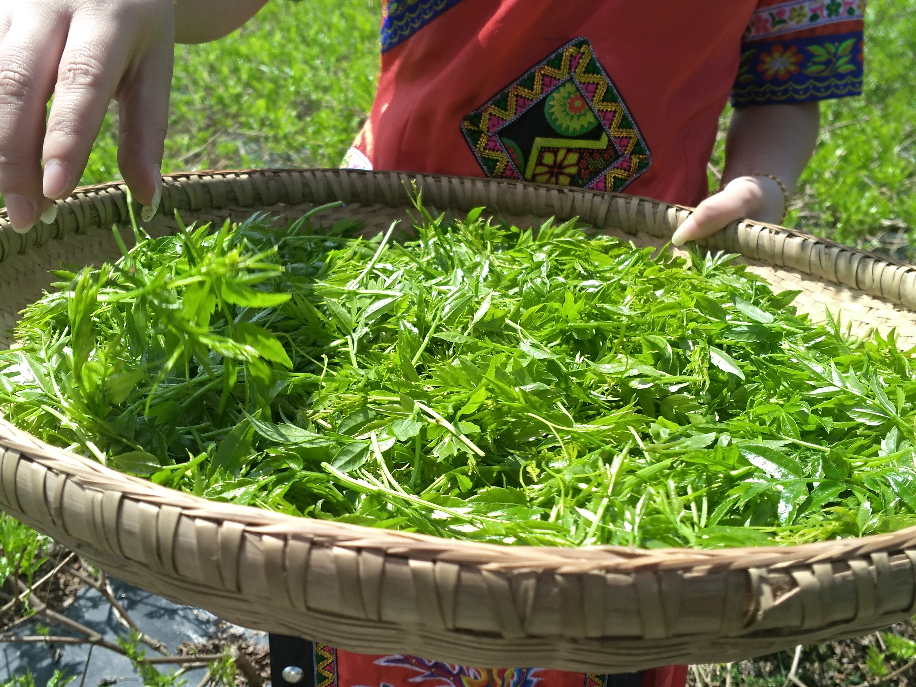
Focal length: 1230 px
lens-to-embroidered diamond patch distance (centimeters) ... 99
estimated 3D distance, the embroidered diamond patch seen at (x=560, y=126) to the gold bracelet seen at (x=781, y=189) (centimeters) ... 19
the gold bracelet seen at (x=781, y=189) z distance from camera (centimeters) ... 100
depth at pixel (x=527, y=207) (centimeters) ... 95
